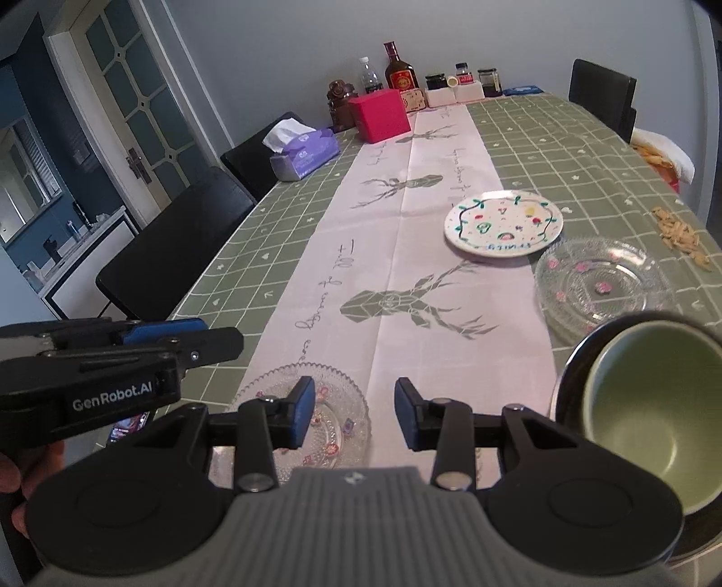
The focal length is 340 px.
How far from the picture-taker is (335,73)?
1016 millimetres

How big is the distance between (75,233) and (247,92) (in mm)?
1666

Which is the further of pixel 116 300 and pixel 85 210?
pixel 85 210

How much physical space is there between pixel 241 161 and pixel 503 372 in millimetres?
816

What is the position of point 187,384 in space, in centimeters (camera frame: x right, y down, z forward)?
(-20.5, 9.7, 36.8)

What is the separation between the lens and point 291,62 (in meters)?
1.009

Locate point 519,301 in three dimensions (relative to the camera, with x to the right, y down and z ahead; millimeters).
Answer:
(154, -2, 294)

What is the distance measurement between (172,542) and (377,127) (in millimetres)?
902

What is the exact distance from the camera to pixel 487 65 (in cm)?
87.5

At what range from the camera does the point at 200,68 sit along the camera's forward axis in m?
1.059

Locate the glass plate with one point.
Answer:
(336, 409)

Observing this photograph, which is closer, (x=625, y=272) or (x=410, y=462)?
(x=410, y=462)

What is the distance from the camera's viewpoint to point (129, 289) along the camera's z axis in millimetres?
466

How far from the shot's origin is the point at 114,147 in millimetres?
1490

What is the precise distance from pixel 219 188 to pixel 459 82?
32.01 inches

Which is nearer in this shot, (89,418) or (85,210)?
(89,418)

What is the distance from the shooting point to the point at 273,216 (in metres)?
0.650

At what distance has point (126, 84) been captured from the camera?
48.67 inches
